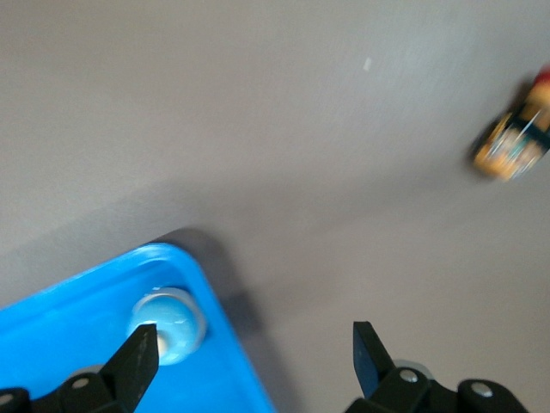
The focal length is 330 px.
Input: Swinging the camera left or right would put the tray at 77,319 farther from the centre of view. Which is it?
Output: right
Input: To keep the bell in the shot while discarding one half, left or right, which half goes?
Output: right
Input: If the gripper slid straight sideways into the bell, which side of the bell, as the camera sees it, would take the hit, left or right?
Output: right
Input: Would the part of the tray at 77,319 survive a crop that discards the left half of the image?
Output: no
